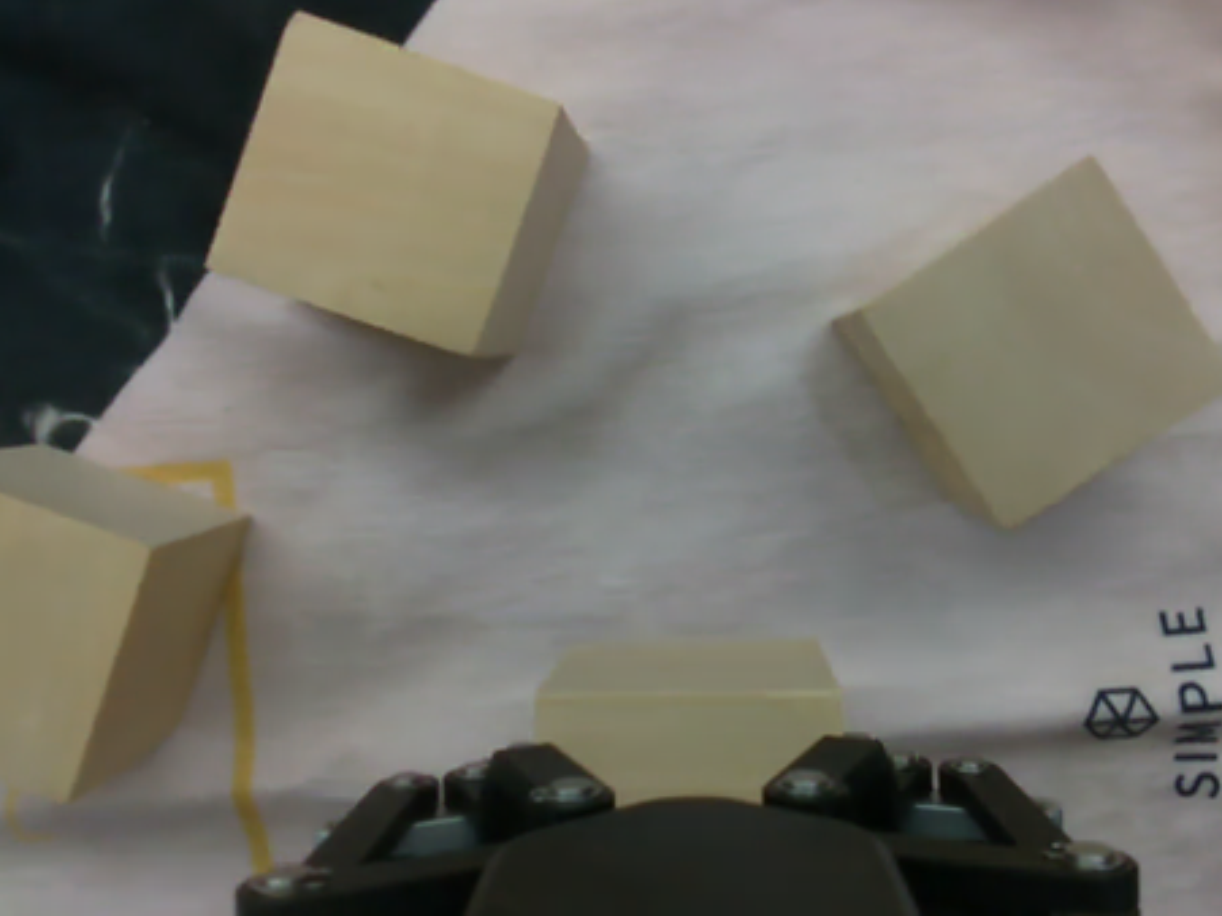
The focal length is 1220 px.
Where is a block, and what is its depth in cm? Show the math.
Position in the image: (399, 182)
Edges: (358, 322), (446, 66)
Apparent size = √((446 - 358)² + (322 - 66)²) = 271 px
Real size ≈ 5.8 cm
Depth = focal length · real size / apparent size = 1220 · 5.8 / 271 = 26.1 cm
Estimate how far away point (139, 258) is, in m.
0.32
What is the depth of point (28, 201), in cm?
31.9
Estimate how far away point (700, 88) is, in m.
0.32
